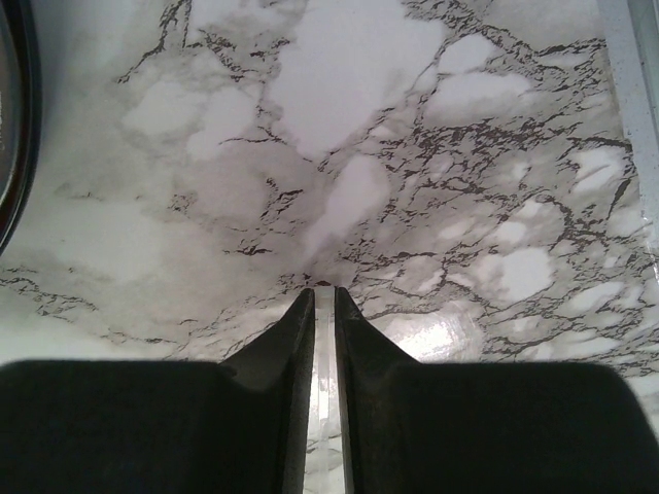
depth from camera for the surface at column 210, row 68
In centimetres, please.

Approx. 12.5 centimetres

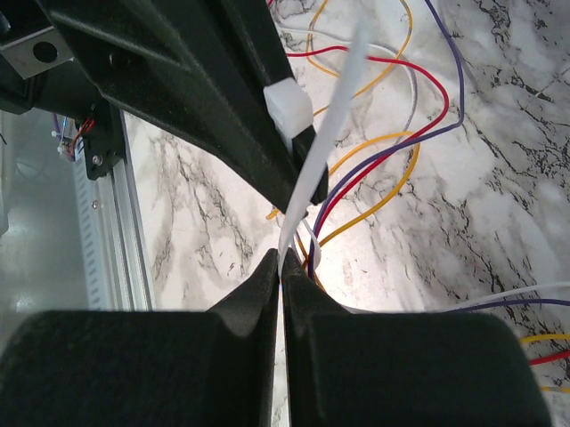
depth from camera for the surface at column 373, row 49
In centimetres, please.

Approx. 20.6 centimetres

